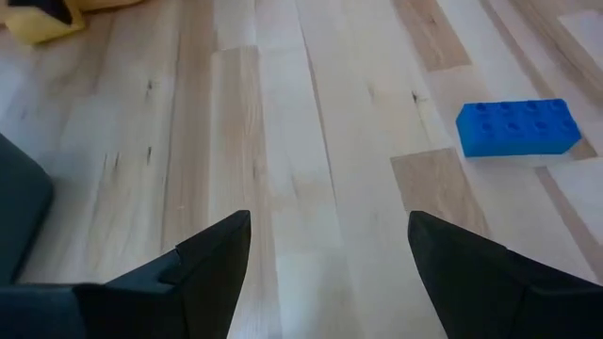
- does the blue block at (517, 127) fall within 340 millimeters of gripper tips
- Yes.
